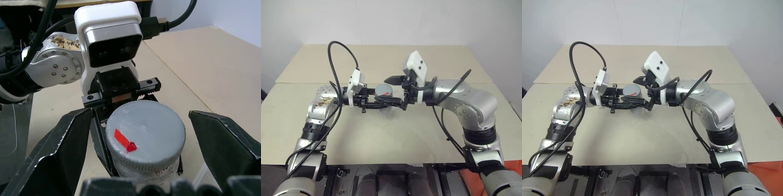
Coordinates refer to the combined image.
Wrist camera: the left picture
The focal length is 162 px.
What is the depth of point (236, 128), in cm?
6.8
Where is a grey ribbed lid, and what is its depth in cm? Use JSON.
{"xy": [144, 135], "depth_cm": 9.3}
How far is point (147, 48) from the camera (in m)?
0.59
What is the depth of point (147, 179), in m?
0.09
